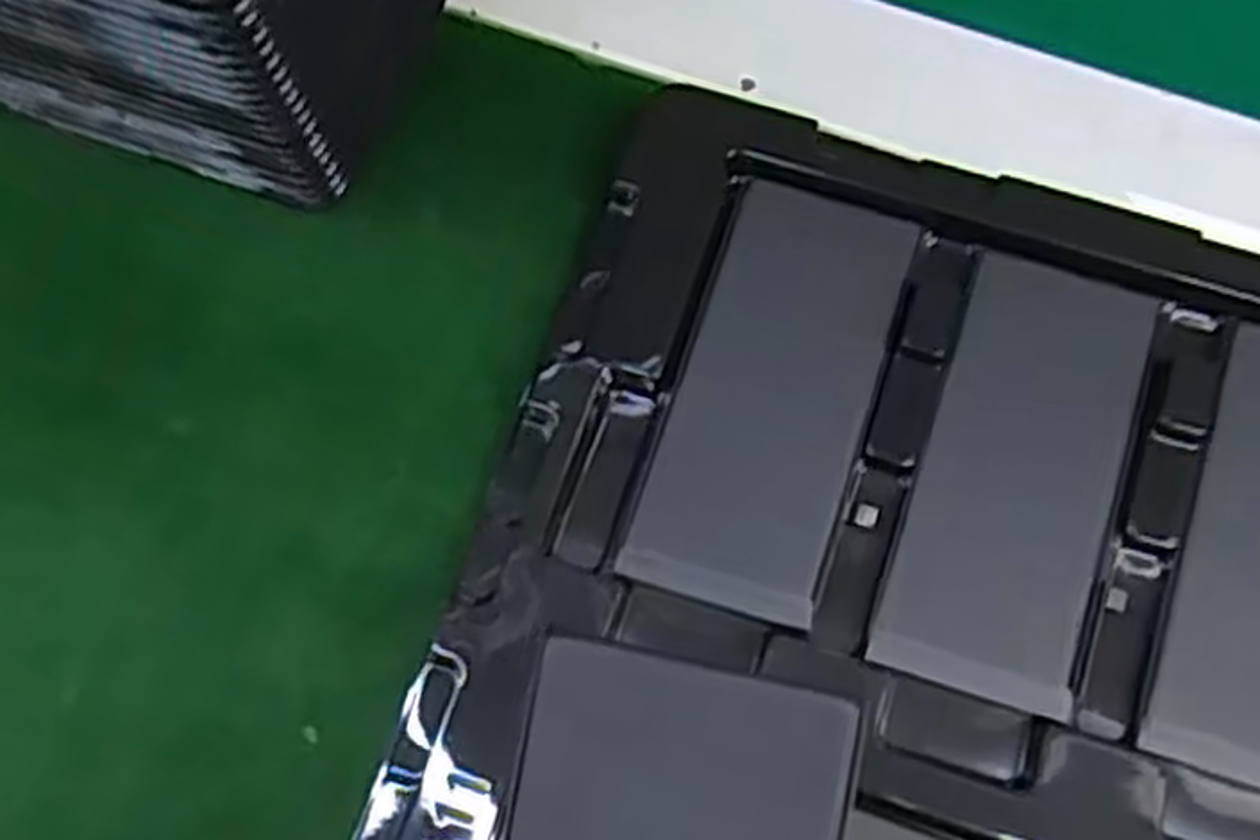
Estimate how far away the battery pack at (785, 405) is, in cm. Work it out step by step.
Endpoints: (827, 198), (708, 604)
Actual size ≈ 9.5 cm
Apparent size = √((827 − 708)² + (604 − 198)²) = 423 px
Focal length ≈ 1250 px
Depth = focal length × actual size / apparent size = 1250 × 9.5 / 423 = 28.1 cm
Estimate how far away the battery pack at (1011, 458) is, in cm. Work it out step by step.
Endpoints: (1085, 279), (963, 692)
Actual size ≈ 9.5 cm
Apparent size = √((1085 − 963)² + (692 − 279)²) = 431 px
Depth = focal length × actual size / apparent size = 1250 × 9.5 / 431 = 27.6 cm
